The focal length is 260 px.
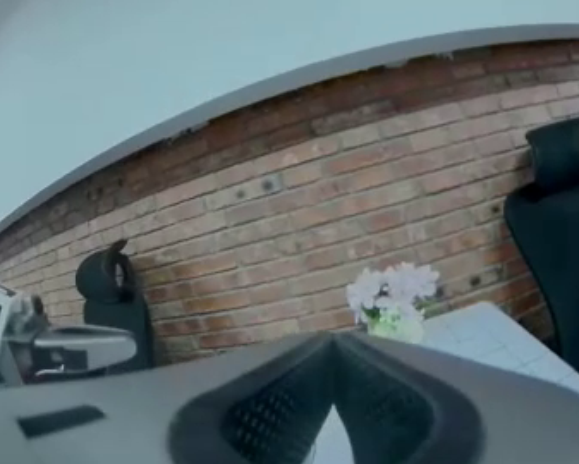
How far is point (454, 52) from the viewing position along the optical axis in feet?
1.829

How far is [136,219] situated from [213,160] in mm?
359

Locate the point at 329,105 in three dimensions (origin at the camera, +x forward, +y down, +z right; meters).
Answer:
(0.668, -0.354, 0.105)

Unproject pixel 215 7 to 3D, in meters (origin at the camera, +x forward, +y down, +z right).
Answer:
(0.570, -0.612, -0.231)

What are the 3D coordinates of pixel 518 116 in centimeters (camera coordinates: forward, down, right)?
(53.5, -33.2, 66.3)

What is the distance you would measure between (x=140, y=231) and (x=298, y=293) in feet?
1.896

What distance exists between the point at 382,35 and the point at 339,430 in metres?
0.811

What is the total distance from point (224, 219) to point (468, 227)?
2.311 feet

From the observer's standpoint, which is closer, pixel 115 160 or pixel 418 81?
pixel 418 81

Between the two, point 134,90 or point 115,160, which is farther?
point 115,160

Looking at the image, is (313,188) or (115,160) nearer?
(313,188)

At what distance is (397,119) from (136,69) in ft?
2.571

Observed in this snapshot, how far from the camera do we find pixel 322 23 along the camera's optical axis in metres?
0.512

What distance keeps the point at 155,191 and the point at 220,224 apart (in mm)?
268

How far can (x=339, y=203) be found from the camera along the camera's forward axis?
0.691 m

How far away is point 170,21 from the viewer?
1.992 feet

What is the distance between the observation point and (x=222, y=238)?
0.783 meters

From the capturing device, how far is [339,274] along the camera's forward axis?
2.331ft

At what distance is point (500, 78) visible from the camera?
532 millimetres

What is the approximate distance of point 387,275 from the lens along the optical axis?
20.27 inches

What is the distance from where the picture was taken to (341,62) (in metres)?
0.545
